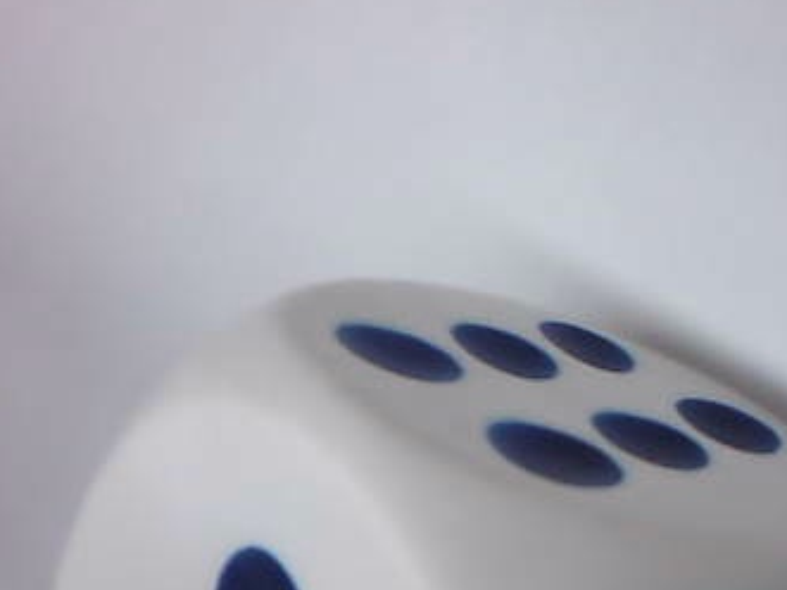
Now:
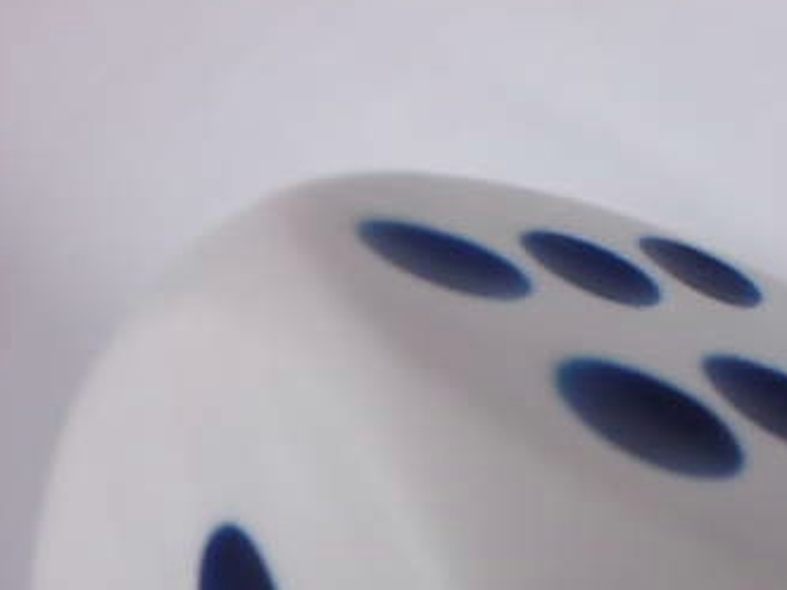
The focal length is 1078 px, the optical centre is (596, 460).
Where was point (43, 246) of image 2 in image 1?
[121, 276]
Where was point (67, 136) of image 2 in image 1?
[126, 150]
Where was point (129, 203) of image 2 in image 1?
[187, 214]
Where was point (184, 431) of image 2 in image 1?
moved
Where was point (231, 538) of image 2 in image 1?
on the gripper
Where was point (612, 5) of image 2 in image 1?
out of view
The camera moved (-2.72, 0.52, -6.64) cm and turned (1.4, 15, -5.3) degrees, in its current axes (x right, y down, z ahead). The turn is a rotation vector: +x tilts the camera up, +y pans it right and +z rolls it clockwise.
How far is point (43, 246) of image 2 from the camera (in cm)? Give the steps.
Same point in image 1: (121, 276)
Lens distortion: small
With the camera's turn undone = (121, 276) rotated by (-1.4, -15, 5.3) degrees = (-243, 210)
Shift in x = -243 - 43 = -286 px
Pixels from centre = -243 - 596 = -839 px
Depth = (focal length · move right - pixels from centre · move ahead) / shift = (1078 · (-2.72) - (-839) · (-6.64)) / (-286) = (-2932.16 - 5570.96) / (-286) = -8503.12 / (-286) = 29.7 cm
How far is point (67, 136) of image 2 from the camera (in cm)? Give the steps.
Same point in image 1: (126, 150)
Lens distortion: small
With the camera's turn undone = (126, 150) rotated by (-1.4, -15, 5.3) degrees = (-219, 66)
Shift in x = -219 - 67 = -286 px
Pixels from centre = -219 - 596 = -815 px
Depth = (focal length · move right - pixels from centre · move ahead) / shift = (1078 · (-2.72) - (-815) · (-6.64)) / (-286) = (-2932.16 - 5411.6) / (-286) = -8343.76 / (-286) = 29.2 cm
